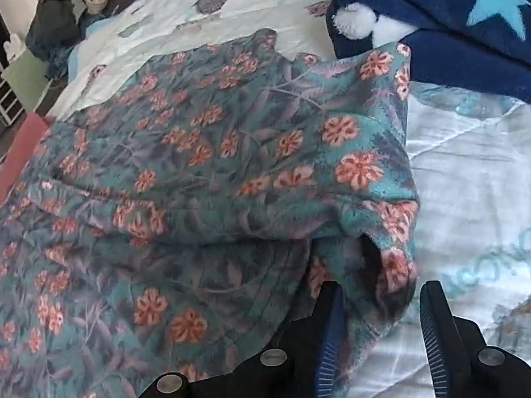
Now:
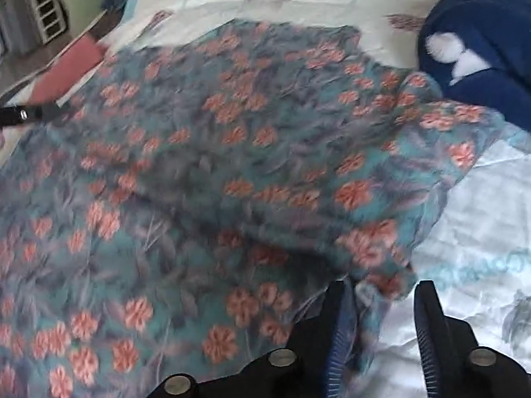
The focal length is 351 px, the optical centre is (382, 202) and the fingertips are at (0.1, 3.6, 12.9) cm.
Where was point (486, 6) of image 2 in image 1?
out of view
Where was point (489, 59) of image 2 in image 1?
[412, 20]
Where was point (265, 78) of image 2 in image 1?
[181, 113]
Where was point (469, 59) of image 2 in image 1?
[387, 27]
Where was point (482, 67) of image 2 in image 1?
[406, 31]
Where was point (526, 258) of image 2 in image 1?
[501, 261]
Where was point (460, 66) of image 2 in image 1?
[379, 37]
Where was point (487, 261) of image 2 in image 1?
[450, 277]
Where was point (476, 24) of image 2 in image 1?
out of view
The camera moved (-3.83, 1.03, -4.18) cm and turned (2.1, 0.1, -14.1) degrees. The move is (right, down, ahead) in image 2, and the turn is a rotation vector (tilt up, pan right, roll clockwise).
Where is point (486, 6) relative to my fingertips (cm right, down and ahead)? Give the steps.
Match in image 1: out of view, so can't triangulate
Estimated depth ≈ 24.0 cm
Right of the camera ≈ 8.3 cm
Down from the camera ≈ -15.6 cm
Offset = (right, down, depth) - fingertips = (8.3, -15.6, 24.0) - (0.1, 3.6, 12.9) = (8.2, -19.2, 11.1) cm
Is that point where the fingertips would close? no
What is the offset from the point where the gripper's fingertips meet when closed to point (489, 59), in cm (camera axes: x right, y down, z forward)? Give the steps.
Match in image 1: (412, 20)
Lens distortion: too large to triangulate
Estimated depth ≈ 24.8 cm
Right of the camera ≈ 8.3 cm
Down from the camera ≈ -11.1 cm
Offset = (right, down, depth) - fingertips = (8.3, -11.1, 24.8) - (0.1, 3.6, 12.9) = (8.2, -14.7, 11.9) cm
Is that point where the fingertips would close? no
